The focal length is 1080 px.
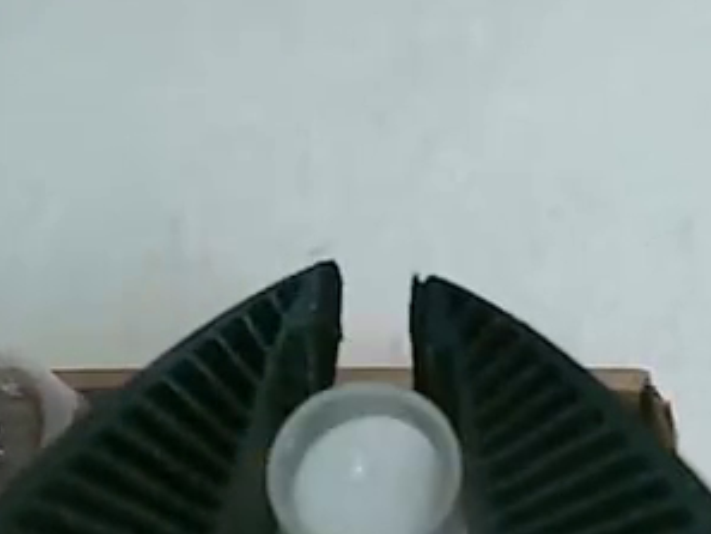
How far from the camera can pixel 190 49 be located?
33.7 cm

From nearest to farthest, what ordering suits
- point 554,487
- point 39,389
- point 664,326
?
point 554,487 → point 39,389 → point 664,326

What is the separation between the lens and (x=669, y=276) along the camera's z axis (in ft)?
0.87

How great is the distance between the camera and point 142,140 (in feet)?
1.07

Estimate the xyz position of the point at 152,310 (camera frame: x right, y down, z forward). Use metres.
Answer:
(-0.056, 0.012, 0.301)

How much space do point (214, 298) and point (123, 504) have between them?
200 mm

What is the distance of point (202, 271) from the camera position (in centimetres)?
30.2

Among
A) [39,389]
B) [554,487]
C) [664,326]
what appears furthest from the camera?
[664,326]

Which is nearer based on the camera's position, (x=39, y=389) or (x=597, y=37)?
(x=39, y=389)

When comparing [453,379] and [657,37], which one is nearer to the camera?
[453,379]

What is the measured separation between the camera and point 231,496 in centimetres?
10.4

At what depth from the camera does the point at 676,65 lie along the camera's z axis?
288 millimetres

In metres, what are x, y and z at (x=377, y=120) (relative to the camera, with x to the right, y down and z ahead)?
(0.006, -0.042, 0.307)

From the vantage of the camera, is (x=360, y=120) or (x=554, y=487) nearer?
(x=554, y=487)

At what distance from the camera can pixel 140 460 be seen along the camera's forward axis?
0.10 m

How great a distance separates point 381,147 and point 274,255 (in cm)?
4.2

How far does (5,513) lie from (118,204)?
230 millimetres

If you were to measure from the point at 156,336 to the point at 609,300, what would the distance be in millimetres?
120

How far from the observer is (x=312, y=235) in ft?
0.97

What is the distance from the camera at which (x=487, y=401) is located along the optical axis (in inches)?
4.51

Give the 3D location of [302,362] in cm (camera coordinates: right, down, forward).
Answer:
(-0.6, 1.1, 12.8)

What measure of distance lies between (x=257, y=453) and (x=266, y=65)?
22.8 centimetres
